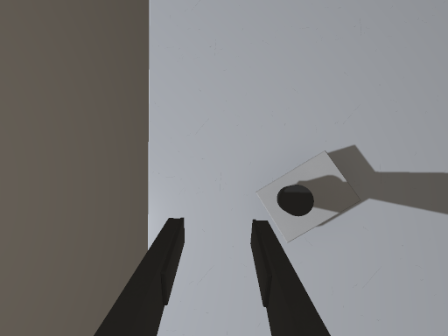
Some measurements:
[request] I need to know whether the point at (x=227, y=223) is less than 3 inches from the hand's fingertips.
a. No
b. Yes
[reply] a
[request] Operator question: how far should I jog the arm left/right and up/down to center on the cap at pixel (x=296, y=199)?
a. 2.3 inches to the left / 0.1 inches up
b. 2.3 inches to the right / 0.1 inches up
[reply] b
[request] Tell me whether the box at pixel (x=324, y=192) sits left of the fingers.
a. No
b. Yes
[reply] a
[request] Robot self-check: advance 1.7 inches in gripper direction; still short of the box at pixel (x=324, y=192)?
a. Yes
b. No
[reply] a
